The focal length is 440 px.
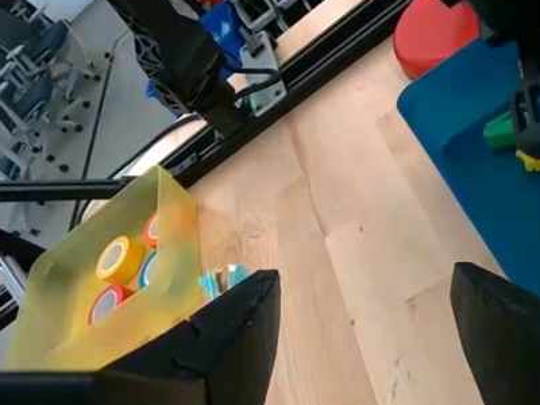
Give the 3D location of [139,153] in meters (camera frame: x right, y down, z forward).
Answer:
(-0.218, -0.084, 0.774)

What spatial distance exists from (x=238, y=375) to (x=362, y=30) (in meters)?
0.523

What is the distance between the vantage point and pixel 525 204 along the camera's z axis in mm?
297

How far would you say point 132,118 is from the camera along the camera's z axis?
3464 millimetres

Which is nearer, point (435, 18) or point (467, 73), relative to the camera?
point (467, 73)

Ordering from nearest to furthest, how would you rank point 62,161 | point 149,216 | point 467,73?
1. point 467,73
2. point 149,216
3. point 62,161

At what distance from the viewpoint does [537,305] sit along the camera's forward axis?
2.93 inches

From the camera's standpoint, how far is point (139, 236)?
0.618 meters

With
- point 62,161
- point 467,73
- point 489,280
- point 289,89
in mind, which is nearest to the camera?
point 489,280

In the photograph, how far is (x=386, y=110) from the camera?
1.466ft

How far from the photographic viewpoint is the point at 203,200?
58.5cm

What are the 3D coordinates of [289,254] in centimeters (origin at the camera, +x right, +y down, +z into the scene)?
(2.0, 5.1, 43.0)

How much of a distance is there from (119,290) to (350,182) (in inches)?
12.15

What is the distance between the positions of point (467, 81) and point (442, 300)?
17.7 cm

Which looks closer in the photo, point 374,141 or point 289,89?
point 374,141

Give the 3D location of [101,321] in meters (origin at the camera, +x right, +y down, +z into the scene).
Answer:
(-0.168, 0.121, 0.463)

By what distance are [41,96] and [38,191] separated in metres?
4.553

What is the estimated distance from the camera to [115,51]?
487.4cm

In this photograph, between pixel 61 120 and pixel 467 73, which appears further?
pixel 61 120

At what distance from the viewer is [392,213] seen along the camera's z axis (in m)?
0.373

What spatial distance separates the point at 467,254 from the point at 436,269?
0.025m

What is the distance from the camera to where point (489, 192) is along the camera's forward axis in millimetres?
321

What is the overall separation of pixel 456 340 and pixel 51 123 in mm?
4878
